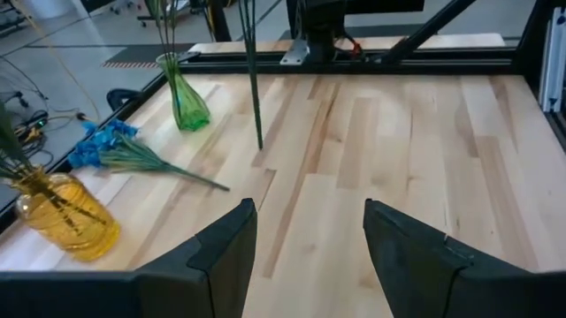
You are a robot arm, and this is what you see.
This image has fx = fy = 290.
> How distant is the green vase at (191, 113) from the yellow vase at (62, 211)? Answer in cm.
roughly 25.8 centimetres
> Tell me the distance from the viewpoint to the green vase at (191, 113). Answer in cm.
Somewhere near 51.4 centimetres.
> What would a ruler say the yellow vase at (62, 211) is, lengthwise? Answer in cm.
I make the yellow vase at (62, 211) about 12.5 centimetres.
